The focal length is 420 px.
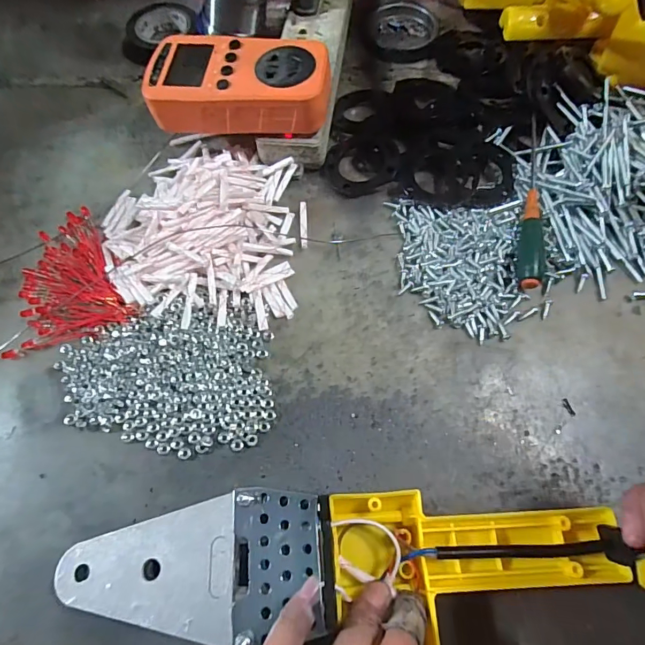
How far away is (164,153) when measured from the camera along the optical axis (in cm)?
33.8

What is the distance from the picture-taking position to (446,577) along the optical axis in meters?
0.21

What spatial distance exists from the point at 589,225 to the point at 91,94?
418mm

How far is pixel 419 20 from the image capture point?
400mm

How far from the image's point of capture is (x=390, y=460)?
25.2 cm

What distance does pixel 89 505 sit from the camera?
24.4cm

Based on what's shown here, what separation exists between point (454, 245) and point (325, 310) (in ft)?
0.34

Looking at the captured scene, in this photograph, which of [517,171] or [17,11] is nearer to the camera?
[517,171]

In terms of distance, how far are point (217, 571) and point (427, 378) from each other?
161 millimetres

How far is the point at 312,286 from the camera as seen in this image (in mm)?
298

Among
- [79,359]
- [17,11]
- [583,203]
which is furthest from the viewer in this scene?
[17,11]

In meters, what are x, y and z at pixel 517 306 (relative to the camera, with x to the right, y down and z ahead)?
(0.133, -0.011, 0.287)

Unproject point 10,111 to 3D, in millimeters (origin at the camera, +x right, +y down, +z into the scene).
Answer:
(-264, -178, 356)

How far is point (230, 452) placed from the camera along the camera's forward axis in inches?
10.02

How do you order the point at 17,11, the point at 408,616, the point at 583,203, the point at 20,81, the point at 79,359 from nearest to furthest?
1. the point at 408,616
2. the point at 79,359
3. the point at 583,203
4. the point at 20,81
5. the point at 17,11

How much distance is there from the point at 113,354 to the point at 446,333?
0.22m

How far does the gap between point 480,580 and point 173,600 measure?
0.15 metres

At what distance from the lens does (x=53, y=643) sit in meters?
0.22

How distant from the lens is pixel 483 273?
29.3 centimetres

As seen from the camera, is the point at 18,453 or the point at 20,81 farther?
the point at 20,81

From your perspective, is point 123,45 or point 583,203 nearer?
point 583,203

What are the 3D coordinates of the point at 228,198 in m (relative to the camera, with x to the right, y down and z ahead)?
(-0.067, -0.089, 0.301)

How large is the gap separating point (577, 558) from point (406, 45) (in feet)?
1.37
